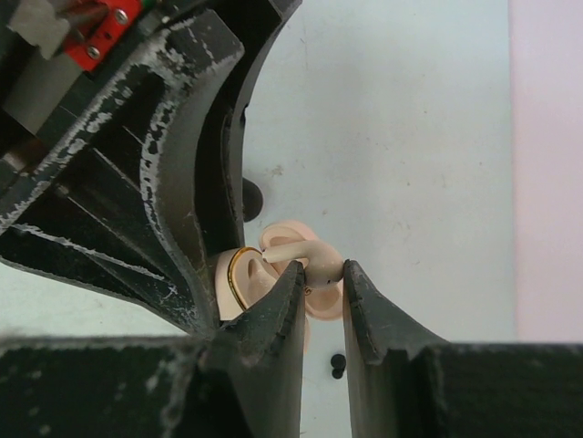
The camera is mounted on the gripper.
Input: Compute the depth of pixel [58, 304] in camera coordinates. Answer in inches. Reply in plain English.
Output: About 12.1 in.
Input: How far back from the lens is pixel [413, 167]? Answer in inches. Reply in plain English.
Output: Maybe 19.4 in.
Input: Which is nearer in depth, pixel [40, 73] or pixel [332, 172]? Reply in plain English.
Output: That would be pixel [40, 73].
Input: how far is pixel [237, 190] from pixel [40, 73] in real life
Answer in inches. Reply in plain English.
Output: Just about 3.0 in.
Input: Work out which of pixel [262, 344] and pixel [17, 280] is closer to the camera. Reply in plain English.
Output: Closer: pixel [262, 344]
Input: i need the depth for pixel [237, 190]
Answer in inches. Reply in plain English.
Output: The camera is 5.7 in from pixel [237, 190].
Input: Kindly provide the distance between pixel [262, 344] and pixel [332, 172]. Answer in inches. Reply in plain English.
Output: approx 14.5 in
